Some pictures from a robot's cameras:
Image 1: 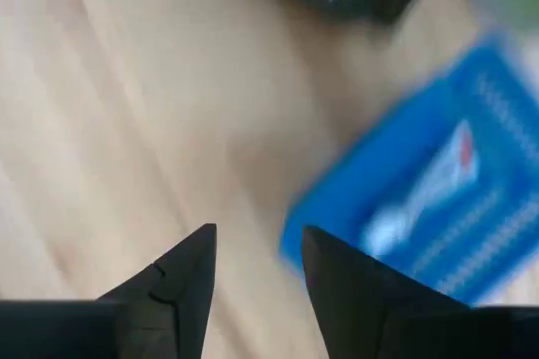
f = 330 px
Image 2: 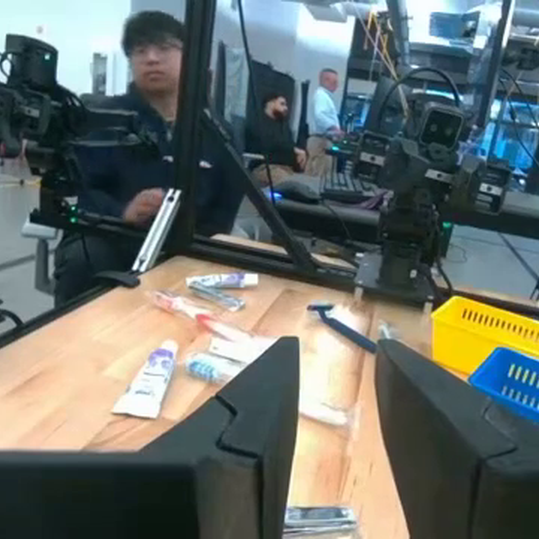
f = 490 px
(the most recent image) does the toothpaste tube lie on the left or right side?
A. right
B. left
B.
